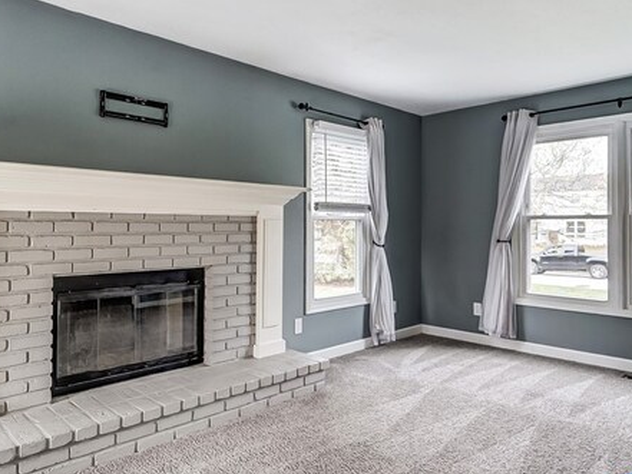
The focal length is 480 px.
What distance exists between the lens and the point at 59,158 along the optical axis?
110 inches

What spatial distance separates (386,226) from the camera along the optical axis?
488cm

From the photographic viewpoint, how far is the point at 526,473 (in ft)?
7.97

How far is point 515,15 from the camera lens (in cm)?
288

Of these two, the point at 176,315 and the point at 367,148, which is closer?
the point at 176,315

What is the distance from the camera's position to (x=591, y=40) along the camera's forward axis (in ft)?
10.7

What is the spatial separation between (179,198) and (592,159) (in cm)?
361

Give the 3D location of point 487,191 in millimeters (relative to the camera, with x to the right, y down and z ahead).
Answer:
(1766, -473, 4976)

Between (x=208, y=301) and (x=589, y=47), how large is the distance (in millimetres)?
3243

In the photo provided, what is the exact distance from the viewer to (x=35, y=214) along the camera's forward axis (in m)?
2.61

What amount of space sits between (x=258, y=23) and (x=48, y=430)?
2556 mm

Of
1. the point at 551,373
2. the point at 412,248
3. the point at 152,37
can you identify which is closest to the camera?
the point at 152,37

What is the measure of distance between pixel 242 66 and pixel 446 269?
3.07m

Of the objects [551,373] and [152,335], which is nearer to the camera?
[152,335]

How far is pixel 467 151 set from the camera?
5.12 metres

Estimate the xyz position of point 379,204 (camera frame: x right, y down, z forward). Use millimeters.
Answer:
(623, -328, 4775)

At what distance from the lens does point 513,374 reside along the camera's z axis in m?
4.03

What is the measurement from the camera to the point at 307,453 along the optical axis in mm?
2591

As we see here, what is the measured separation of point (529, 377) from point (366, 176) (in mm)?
2273

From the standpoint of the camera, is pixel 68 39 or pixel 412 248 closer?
pixel 68 39

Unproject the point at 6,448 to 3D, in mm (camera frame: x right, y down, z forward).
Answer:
(-1384, 947, 2119)

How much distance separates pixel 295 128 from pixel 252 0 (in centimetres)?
150

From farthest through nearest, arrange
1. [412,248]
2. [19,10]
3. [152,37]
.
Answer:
[412,248] → [152,37] → [19,10]
